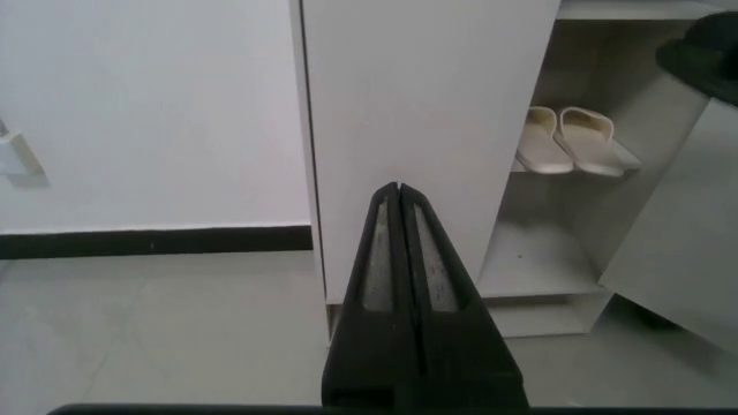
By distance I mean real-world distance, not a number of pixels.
From the point at 566,183 to the point at 177,346 it is 0.845 metres.
Relative to the camera, the point at 224,301 sits at a depth of 0.794 metres.
The depth of the point at 458,181 is 0.481 metres.
